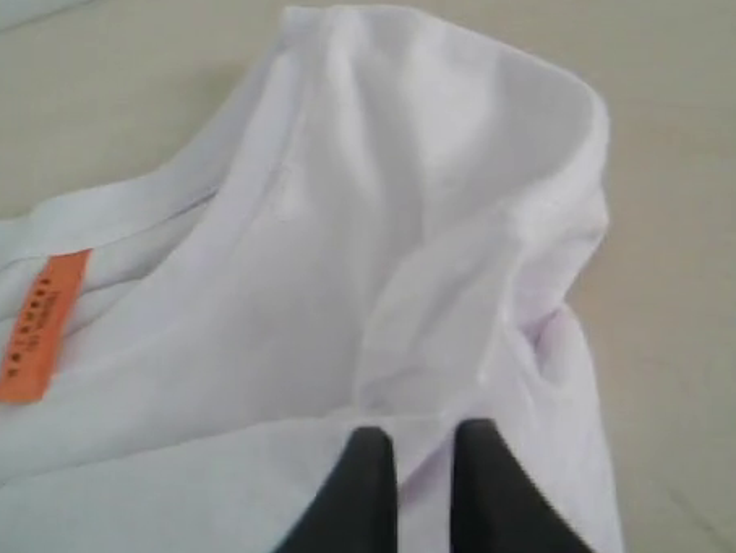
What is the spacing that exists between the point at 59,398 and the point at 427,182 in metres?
0.110

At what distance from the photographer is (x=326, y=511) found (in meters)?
0.091

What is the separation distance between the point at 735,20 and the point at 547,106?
54 mm

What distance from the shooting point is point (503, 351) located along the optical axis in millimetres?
151

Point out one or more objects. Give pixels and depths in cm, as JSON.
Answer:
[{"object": "small orange neck tag", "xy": [39, 326], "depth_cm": 22.8}]

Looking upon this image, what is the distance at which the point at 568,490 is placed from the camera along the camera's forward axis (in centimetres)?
15.3

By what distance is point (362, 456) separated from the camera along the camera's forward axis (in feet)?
0.342

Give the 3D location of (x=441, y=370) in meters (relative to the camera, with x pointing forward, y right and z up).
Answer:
(0.154, 0.014, -0.018)

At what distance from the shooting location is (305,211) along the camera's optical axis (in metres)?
0.207

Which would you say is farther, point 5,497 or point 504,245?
point 5,497

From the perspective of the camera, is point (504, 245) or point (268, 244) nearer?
point (504, 245)

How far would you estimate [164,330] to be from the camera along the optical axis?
0.704 feet

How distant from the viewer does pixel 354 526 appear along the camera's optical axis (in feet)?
0.288

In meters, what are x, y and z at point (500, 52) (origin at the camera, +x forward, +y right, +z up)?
(0.196, 0.033, 0.055)

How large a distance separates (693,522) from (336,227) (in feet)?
0.344

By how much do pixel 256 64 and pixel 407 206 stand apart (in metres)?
0.083

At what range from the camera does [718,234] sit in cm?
17.3

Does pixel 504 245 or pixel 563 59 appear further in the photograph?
pixel 563 59
